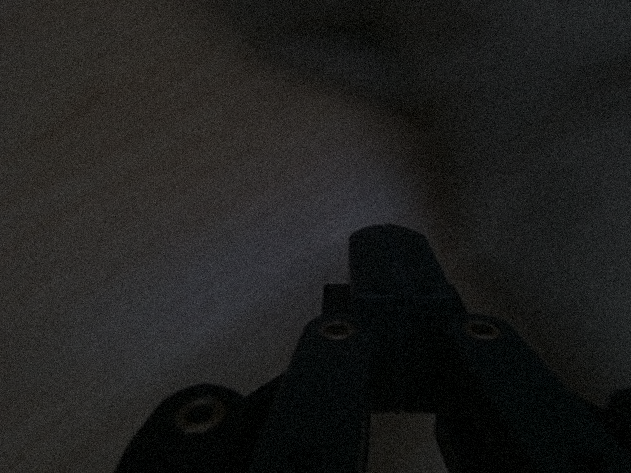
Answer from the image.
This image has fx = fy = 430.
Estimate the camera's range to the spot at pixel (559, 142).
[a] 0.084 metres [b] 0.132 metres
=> [b] 0.132 metres
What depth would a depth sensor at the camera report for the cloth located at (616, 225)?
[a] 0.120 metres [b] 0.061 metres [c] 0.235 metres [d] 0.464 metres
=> [a] 0.120 metres
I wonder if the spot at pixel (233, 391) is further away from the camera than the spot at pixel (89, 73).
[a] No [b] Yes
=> [a] No
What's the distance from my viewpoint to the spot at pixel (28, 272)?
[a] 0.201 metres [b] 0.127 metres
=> [b] 0.127 metres
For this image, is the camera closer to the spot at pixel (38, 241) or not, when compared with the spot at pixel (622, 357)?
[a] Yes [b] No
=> [b] No
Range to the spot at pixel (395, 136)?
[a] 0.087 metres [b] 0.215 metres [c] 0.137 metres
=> [c] 0.137 metres
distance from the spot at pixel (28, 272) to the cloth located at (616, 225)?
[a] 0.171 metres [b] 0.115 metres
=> [a] 0.171 metres
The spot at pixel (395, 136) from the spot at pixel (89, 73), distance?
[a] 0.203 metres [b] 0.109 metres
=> [b] 0.109 metres
